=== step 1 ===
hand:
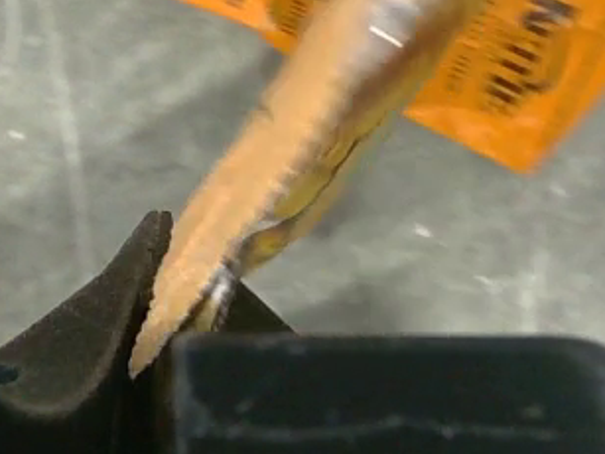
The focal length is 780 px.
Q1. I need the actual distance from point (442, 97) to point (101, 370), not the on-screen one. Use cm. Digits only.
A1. 27.4

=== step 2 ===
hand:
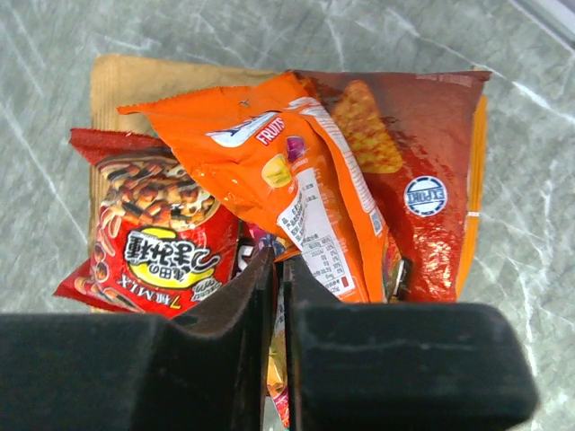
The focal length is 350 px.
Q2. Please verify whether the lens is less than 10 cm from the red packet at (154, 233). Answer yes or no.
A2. no

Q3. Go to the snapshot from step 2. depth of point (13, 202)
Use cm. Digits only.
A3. 34.1

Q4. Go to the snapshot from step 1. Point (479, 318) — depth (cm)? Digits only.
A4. 38.2

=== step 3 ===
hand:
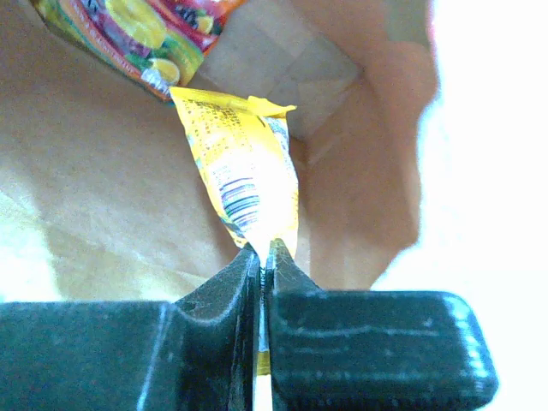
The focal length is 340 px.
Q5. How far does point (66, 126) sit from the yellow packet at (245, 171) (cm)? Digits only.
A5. 21.2

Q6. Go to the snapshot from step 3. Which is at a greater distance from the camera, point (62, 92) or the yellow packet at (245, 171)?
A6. point (62, 92)

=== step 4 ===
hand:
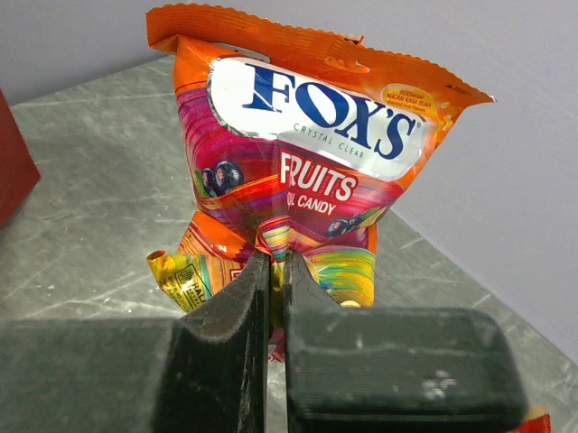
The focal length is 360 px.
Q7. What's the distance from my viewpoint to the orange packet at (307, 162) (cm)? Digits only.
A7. 12.3

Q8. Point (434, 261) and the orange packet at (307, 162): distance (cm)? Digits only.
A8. 57.1

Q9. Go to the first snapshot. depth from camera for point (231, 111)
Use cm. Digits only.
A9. 38.2

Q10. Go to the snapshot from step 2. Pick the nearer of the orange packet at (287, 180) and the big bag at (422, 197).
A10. orange packet

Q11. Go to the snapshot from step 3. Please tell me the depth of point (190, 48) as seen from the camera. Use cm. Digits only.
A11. 32.3

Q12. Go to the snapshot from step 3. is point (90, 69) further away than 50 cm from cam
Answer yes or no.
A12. no

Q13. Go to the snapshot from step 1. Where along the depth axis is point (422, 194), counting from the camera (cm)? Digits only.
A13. 37.1

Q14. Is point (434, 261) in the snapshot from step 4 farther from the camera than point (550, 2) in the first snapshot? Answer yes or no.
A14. yes

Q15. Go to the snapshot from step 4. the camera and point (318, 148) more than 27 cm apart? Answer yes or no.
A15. no

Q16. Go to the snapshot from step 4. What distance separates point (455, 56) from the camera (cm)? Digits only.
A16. 46.7

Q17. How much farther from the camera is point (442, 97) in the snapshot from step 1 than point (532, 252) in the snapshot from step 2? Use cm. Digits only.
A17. 6.0

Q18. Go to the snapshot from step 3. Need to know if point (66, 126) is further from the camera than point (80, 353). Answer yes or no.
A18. yes

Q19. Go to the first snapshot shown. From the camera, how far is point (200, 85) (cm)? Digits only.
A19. 38.2

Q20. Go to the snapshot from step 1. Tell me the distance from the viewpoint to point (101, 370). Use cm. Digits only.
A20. 7.5

